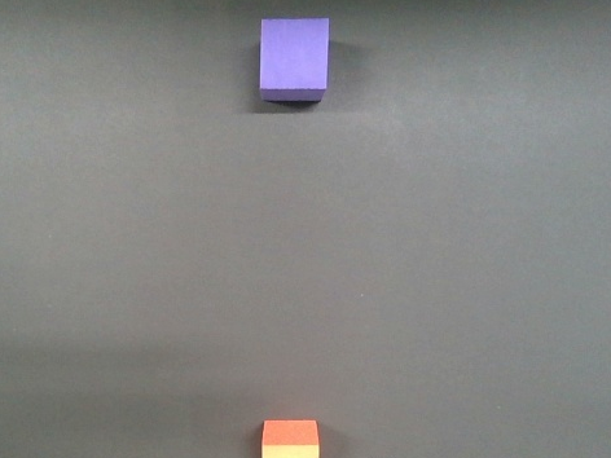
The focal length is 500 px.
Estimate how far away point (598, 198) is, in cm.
51.2
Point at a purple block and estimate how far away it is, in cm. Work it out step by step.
Location: (294, 44)
Endpoints: (260, 59), (326, 59)
Size in pixels = 326 − 260 = 66 px
Physical size ≈ 6.0 cm
Distance = focal length × physical size ÷ size in pixels = 500 × 6.0 ÷ 66 = 45.5 cm
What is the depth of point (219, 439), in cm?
59.8
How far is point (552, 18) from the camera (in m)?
0.484
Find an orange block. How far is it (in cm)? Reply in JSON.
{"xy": [290, 441], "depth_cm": 54.2}
